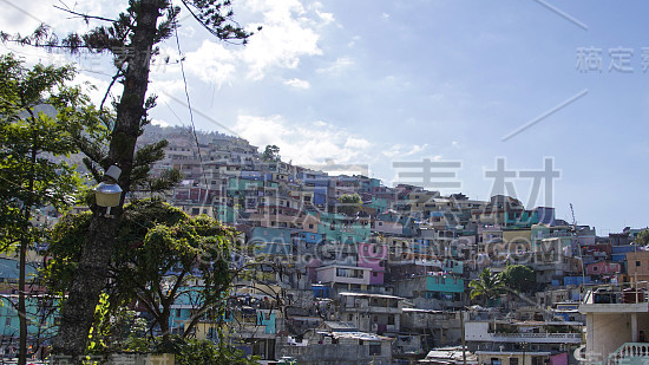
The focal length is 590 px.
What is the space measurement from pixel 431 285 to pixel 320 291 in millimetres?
10180

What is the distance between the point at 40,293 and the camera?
659 inches

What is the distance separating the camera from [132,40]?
837 centimetres

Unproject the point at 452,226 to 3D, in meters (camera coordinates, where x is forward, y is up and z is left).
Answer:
(69.71, -5.22, -15.31)

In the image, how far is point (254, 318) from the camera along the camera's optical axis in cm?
2960

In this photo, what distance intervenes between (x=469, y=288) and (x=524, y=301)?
5.16 meters

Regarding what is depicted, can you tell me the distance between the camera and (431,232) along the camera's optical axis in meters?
66.8

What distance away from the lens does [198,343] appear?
13419mm

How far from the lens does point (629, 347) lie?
1756 centimetres

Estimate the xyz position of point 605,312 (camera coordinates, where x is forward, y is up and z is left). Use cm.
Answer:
(1841, -421, -913)

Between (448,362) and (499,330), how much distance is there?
6.57m

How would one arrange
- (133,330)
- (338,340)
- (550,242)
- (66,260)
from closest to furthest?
(66,260)
(133,330)
(338,340)
(550,242)

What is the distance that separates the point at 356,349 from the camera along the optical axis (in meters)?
26.9

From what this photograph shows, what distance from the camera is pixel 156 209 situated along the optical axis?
49.3 feet

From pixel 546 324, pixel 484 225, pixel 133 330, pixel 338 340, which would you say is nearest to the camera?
pixel 133 330

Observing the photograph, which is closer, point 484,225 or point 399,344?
point 399,344

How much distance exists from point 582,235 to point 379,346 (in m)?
39.1

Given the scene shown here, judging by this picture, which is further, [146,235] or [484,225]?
[484,225]

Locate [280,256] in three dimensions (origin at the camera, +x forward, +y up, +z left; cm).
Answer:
(4573, -572, 334)

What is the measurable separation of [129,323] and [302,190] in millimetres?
56099

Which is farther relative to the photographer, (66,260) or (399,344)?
(399,344)

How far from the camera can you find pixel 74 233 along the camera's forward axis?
1338cm

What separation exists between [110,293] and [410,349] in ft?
90.3
